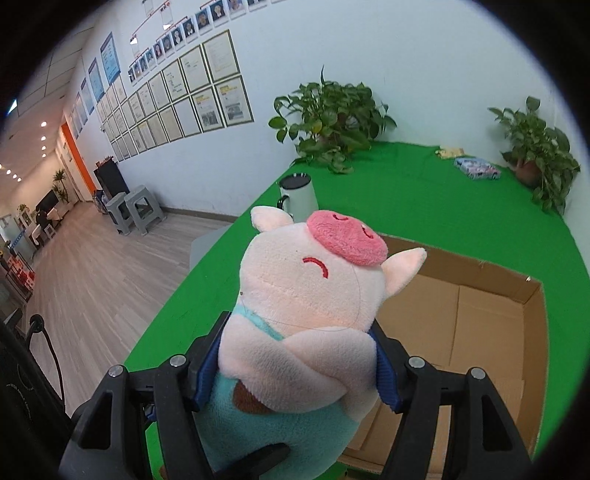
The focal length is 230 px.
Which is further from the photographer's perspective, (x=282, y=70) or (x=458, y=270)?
(x=282, y=70)

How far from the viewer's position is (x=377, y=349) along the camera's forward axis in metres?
0.08

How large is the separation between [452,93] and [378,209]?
2.179ft

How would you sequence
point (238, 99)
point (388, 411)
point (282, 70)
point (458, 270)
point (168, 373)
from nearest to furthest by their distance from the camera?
point (168, 373), point (388, 411), point (458, 270), point (282, 70), point (238, 99)

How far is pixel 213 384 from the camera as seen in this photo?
70mm

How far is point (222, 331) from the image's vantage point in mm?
89

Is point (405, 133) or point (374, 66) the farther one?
point (405, 133)

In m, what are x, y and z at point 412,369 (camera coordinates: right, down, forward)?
(0.041, 0.041, 0.066)

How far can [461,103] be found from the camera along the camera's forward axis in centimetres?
56.9

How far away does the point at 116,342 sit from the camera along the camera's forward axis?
1.12 metres

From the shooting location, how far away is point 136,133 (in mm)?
1523

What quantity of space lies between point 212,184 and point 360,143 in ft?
4.20

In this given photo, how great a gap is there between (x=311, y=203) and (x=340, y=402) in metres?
0.45

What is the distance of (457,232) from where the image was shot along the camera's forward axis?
0.42 meters

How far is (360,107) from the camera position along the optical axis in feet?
2.25

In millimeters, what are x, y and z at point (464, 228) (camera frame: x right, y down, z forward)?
(394, -63, 430)

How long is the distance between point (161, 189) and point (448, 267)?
2.48m
